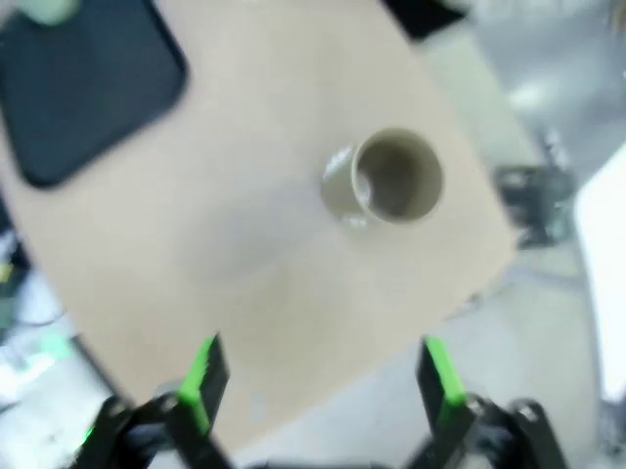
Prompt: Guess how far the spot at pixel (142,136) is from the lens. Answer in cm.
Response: Roughly 38.2 cm from the viewpoint.

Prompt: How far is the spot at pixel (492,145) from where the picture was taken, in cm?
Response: Maybe 147.4 cm.

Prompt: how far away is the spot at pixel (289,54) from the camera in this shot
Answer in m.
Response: 0.411 m.

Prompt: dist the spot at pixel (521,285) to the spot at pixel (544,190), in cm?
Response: Close to 64.9 cm.

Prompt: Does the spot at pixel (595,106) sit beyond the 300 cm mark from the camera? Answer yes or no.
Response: No

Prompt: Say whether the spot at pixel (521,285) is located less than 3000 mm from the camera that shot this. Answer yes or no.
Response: Yes

